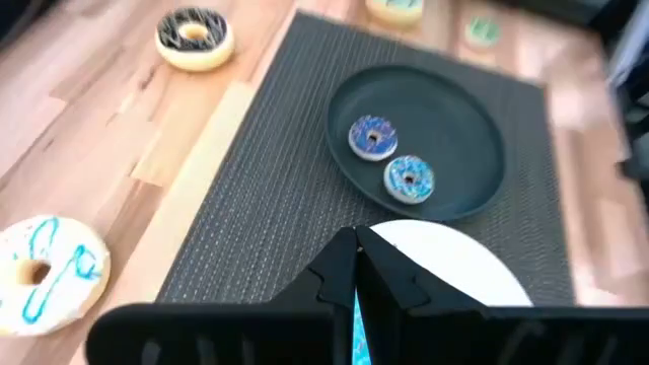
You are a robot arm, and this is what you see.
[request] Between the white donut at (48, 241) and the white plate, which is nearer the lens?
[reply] the white donut
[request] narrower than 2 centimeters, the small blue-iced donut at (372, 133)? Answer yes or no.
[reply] no
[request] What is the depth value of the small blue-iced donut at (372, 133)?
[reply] 33.6 centimeters
